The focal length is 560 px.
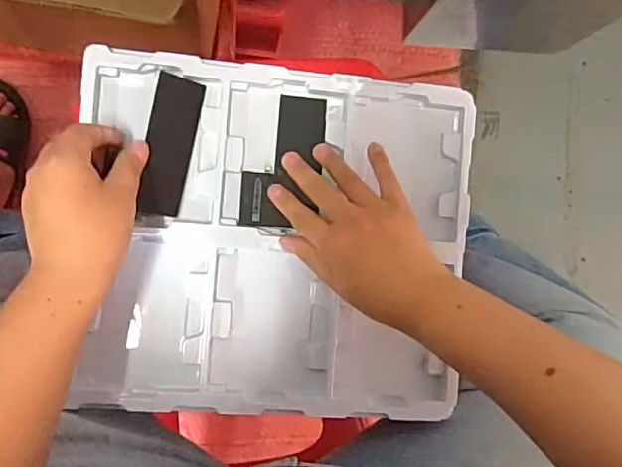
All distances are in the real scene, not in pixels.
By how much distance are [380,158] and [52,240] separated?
0.243 m

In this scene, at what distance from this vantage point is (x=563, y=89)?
3.609 ft

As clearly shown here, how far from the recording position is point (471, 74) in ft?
3.393

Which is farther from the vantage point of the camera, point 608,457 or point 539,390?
point 539,390

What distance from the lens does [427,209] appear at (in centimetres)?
48.3

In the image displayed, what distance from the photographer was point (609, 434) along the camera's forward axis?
0.305 meters

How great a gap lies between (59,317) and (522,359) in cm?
27.8

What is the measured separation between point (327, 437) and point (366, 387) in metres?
0.211

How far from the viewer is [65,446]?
408 millimetres

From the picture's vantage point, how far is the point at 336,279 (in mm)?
411

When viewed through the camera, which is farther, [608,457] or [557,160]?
[557,160]

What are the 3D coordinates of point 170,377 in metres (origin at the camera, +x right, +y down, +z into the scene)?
(-0.111, 0.113, 0.443)

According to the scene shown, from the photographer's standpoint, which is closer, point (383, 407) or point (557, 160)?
point (383, 407)

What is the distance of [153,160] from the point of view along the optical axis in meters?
0.437

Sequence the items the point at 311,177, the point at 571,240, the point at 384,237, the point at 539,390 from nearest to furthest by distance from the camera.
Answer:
the point at 539,390
the point at 384,237
the point at 311,177
the point at 571,240

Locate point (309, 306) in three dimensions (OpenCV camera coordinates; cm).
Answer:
(-0.1, 6.1, 46.8)

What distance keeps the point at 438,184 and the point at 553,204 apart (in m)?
0.718

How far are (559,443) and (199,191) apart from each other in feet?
1.015

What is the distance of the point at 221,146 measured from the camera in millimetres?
456

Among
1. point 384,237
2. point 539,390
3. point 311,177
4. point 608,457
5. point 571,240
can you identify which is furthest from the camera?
point 571,240

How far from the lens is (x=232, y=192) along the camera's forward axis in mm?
459

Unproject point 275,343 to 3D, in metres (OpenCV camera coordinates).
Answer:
(-0.029, 0.090, 0.463)

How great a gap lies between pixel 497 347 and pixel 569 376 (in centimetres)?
4.6
